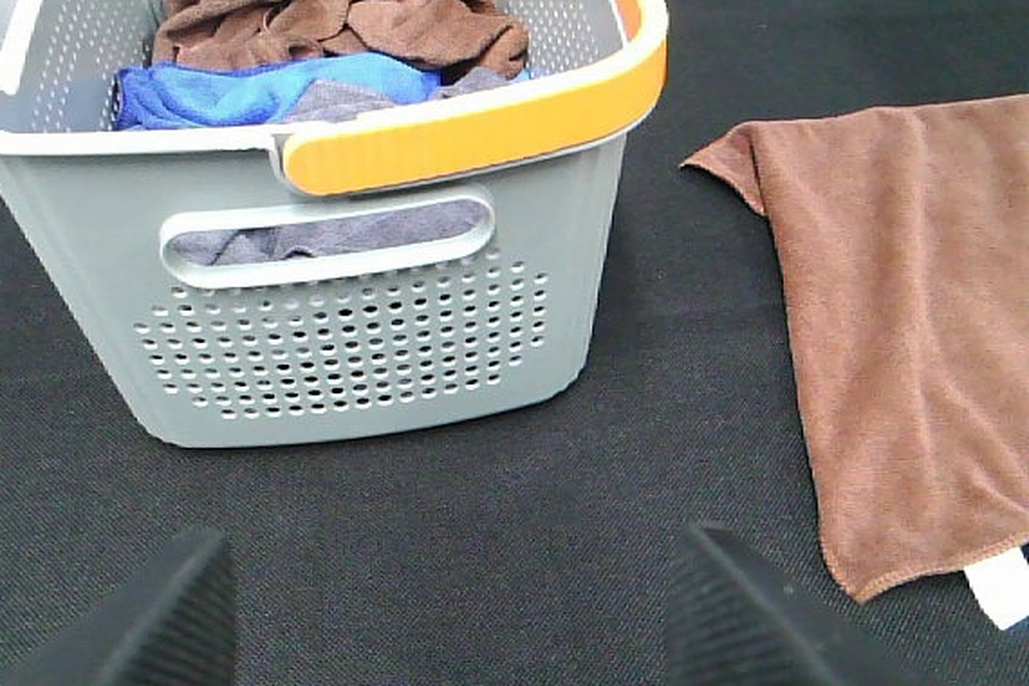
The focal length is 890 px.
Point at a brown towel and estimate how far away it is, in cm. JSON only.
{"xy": [894, 208], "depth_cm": 51.8}
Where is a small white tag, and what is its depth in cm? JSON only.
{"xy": [999, 578], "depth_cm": 37.4}
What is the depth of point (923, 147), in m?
0.554
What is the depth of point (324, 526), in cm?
40.6
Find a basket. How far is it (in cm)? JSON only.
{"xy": [464, 325], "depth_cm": 38.0}
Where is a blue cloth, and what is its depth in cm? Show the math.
Location: (165, 94)
Edge pixels: (120, 98), (439, 81)
Size in pixels = √((439 - 120)² + (98 - 81)²) = 319 px
Physical size ≈ 18.5 cm
Depth = focal length × physical size / size in pixels = 890 × 18.5 / 319 = 51.6 cm
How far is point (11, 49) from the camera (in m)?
0.388
